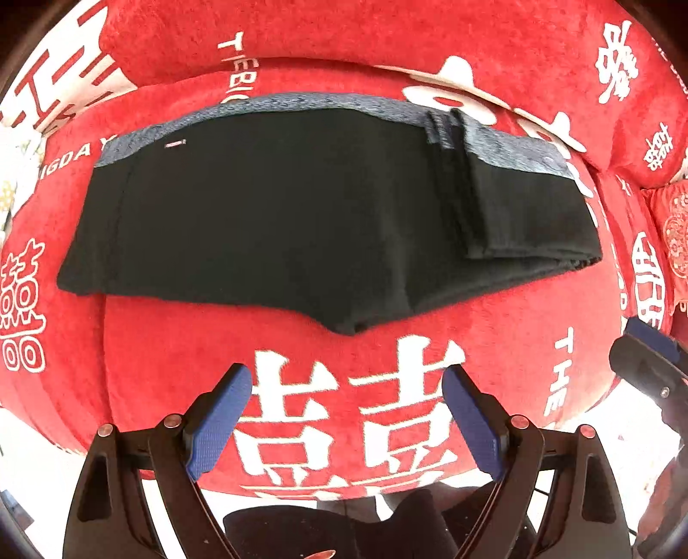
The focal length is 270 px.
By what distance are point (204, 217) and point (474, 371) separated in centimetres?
25.2

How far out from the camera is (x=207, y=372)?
177mm

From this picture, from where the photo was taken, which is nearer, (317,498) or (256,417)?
(256,417)

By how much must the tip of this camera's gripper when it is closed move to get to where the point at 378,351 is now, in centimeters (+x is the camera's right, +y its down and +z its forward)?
(2.4, 0.9, 6.4)

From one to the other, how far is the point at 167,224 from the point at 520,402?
1.199 ft

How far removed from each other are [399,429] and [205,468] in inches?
6.71

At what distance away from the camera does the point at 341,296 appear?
0.577ft

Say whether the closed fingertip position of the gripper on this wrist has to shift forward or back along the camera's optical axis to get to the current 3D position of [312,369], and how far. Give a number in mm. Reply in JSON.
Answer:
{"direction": "forward", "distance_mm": 56}

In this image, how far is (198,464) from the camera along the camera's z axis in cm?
6.0

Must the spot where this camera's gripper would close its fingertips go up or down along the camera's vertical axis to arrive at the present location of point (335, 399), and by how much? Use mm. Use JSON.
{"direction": "down", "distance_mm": 45}

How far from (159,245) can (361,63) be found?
0.283 meters

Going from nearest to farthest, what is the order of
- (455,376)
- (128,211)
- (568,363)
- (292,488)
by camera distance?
(455,376), (128,211), (292,488), (568,363)

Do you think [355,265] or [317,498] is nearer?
[355,265]

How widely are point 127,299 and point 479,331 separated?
31.0 cm

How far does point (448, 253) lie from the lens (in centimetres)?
19.0

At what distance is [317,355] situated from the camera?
7.40 inches

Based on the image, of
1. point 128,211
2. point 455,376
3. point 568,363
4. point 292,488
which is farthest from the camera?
point 568,363

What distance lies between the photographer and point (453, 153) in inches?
7.58

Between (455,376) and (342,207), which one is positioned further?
(342,207)

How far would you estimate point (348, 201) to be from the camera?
18.7cm

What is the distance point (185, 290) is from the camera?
0.551 ft

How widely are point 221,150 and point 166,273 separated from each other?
0.107 m

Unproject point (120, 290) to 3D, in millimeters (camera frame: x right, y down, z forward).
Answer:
(-187, -2, 161)

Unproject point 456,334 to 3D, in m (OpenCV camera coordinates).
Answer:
(0.090, 0.034, 0.205)

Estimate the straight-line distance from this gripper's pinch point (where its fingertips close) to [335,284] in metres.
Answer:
0.062

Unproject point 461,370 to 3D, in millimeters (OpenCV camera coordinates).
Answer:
(49, 33, 102)

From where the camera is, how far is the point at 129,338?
17.6 cm
